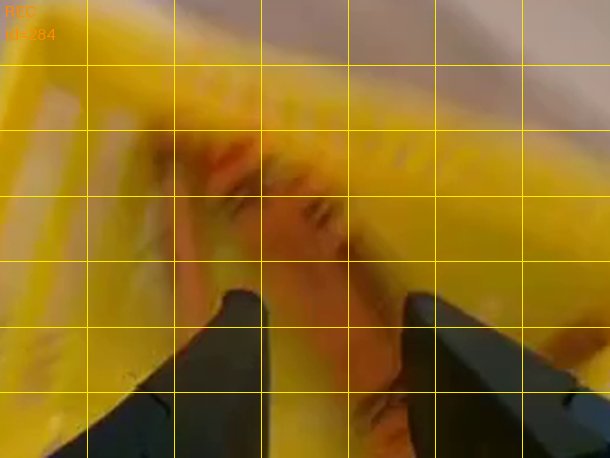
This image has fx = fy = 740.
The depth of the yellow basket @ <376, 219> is 0.19 meters.
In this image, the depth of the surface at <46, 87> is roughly 0.14 meters.
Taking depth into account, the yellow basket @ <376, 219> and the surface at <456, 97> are 0.04 meters apart.
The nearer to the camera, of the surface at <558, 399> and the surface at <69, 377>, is the surface at <558, 399>.
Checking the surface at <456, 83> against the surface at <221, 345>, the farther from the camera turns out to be the surface at <456, 83>.
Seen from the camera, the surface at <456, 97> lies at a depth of 0.18 meters.
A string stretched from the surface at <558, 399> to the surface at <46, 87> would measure 0.11 meters.
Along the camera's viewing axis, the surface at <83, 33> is 0.14 meters out.
